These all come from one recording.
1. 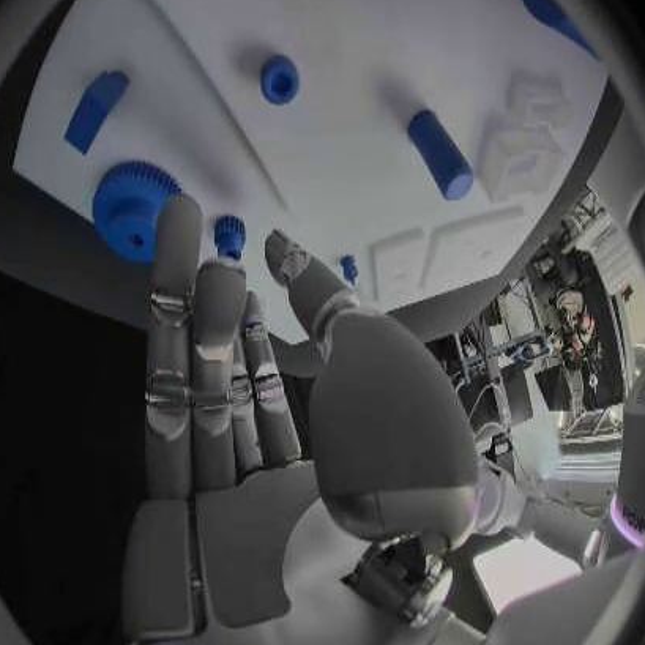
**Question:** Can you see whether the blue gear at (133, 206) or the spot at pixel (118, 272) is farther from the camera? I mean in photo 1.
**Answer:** spot at pixel (118, 272)

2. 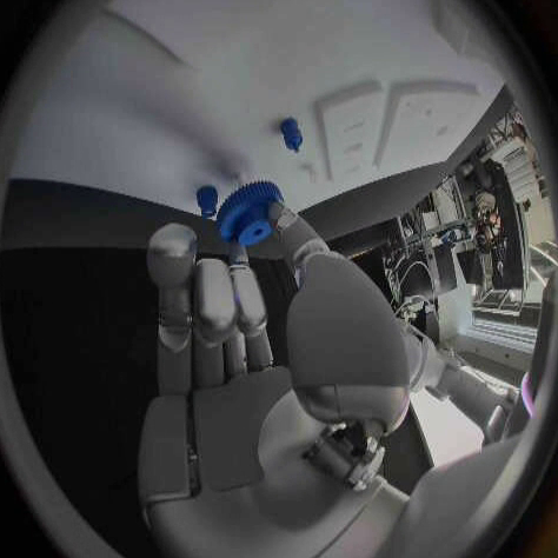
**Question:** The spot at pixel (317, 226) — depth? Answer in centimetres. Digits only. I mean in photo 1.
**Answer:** 15.1

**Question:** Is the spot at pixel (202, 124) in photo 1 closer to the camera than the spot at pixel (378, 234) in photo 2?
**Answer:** yes

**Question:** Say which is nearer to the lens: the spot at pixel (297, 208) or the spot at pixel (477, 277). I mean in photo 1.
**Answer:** spot at pixel (297, 208)

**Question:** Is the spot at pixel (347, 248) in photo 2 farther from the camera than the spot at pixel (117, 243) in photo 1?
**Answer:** yes

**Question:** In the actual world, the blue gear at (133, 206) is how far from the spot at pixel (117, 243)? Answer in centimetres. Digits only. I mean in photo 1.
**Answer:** 2.5

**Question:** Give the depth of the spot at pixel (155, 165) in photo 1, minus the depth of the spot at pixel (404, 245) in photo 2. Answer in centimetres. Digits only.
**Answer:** -85.6

